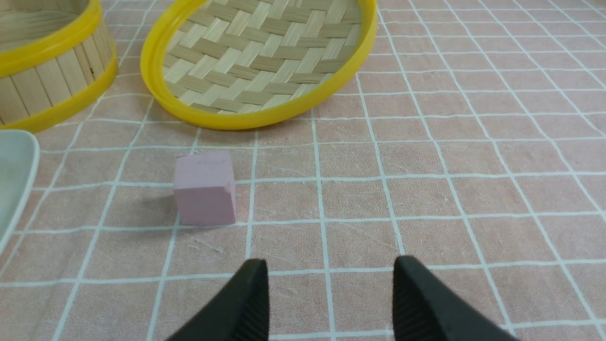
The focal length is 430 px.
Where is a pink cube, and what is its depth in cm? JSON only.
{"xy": [205, 181], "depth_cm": 26.5}
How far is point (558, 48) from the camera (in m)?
0.472
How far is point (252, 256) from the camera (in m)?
0.266
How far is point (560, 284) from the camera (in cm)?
25.2
